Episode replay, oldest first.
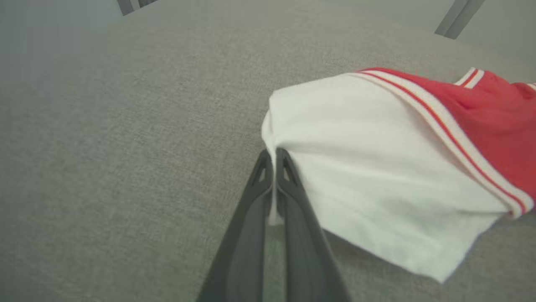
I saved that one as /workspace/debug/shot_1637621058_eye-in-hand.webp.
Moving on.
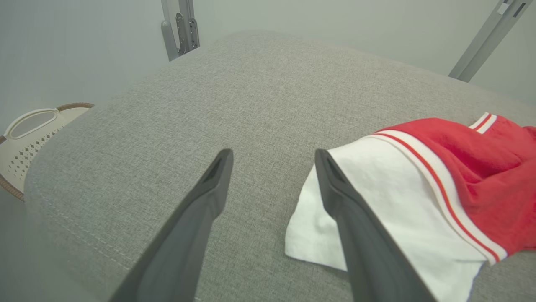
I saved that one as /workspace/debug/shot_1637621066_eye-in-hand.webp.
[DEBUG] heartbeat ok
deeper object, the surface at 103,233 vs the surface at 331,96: The surface at 331,96
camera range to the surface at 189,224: 68mm
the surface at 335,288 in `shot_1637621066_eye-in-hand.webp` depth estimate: 125mm
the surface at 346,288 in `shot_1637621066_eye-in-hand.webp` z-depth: 126mm
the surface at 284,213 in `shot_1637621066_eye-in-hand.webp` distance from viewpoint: 151mm
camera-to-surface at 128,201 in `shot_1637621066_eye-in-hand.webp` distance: 150mm
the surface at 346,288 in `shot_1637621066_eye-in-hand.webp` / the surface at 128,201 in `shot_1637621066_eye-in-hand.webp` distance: 162mm
